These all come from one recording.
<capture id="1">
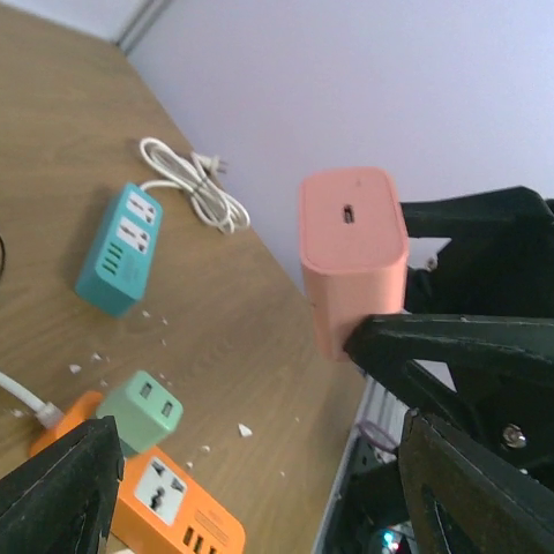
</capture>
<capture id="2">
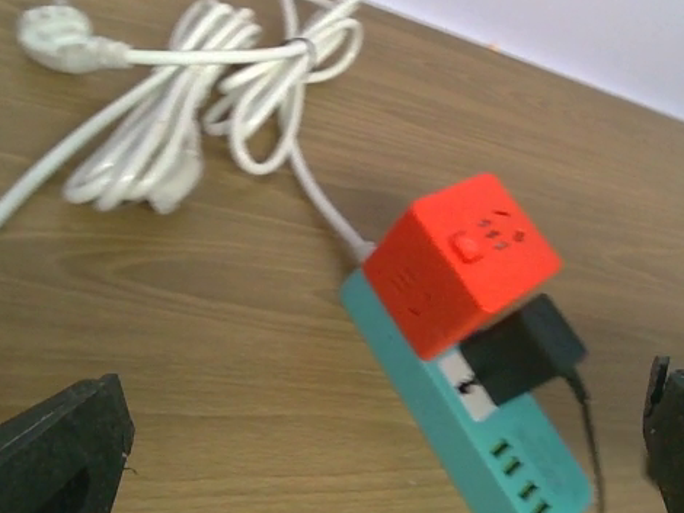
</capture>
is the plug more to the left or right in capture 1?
left
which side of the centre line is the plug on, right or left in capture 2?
left
